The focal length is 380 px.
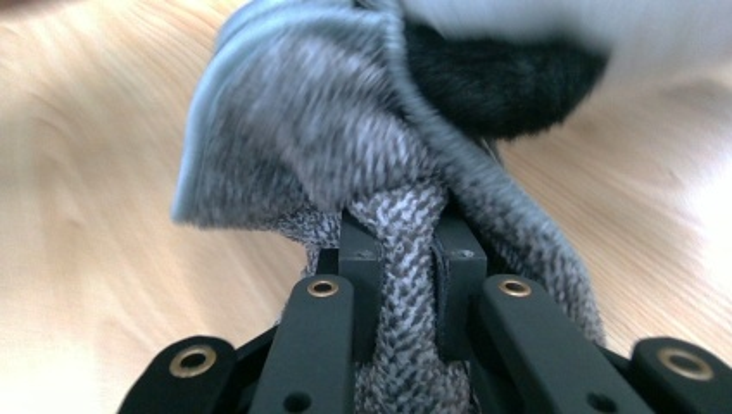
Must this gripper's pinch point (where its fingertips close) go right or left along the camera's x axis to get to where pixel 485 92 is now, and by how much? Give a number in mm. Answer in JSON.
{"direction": "right", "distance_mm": 18}

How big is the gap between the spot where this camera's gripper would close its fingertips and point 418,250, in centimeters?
3.1

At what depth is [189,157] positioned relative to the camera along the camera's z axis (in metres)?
0.088

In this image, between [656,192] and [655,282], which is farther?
[656,192]

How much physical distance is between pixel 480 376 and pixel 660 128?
175 mm

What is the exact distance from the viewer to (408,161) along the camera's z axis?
0.085 metres

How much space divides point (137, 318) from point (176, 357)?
0.358 ft

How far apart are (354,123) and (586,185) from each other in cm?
12.9

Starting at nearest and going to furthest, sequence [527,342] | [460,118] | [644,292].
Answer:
1. [527,342]
2. [460,118]
3. [644,292]

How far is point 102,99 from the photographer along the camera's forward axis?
0.223 meters

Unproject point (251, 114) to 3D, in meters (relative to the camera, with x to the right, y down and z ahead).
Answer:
(-0.026, -0.021, 0.085)

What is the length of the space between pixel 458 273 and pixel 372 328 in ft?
0.070

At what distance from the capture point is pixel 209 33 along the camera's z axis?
253mm

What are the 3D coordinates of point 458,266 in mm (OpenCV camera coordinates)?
(19, 12, 75)

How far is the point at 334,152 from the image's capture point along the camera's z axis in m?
0.086

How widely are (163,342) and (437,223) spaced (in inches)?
4.62

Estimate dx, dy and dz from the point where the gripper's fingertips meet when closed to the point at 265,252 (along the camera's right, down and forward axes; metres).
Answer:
(-0.051, 0.011, 0.045)

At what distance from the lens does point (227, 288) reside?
0.492ft

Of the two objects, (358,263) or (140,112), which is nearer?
(358,263)

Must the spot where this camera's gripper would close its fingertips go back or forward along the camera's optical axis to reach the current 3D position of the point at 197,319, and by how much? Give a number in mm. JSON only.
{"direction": "forward", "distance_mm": 32}

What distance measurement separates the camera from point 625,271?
142mm

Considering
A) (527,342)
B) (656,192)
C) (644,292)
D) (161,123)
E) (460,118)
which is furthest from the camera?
(161,123)

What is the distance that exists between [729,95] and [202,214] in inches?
9.80

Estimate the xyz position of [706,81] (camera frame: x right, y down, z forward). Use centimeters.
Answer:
(17.8, -6.6, 19.4)

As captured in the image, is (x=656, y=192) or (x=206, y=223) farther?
(x=656, y=192)

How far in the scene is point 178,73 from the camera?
23.2cm

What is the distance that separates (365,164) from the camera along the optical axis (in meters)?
0.085
